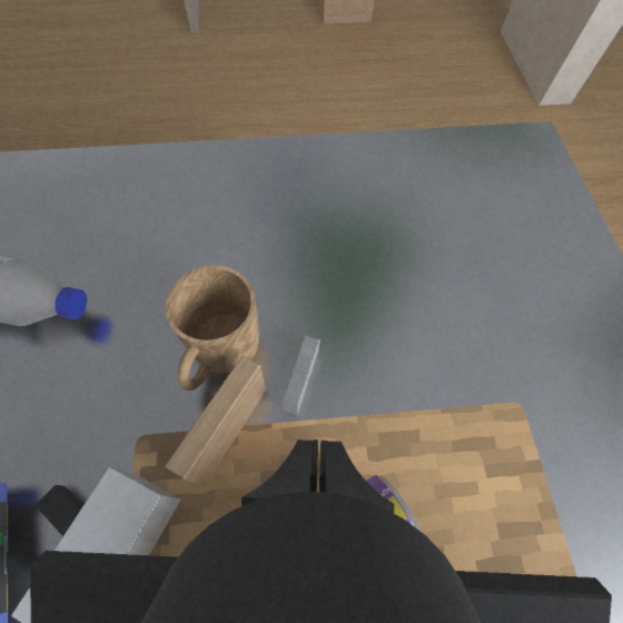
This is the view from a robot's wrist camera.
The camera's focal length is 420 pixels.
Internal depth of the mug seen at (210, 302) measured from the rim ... 84 mm
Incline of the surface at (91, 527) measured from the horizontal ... 0 degrees
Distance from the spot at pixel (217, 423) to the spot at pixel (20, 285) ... 237 mm
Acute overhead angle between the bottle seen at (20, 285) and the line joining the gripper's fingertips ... 9 degrees
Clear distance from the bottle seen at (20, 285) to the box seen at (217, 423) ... 177 mm
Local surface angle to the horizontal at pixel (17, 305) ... 55 degrees
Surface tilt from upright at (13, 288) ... 58 degrees
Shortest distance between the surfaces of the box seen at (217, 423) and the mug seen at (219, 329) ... 14 mm
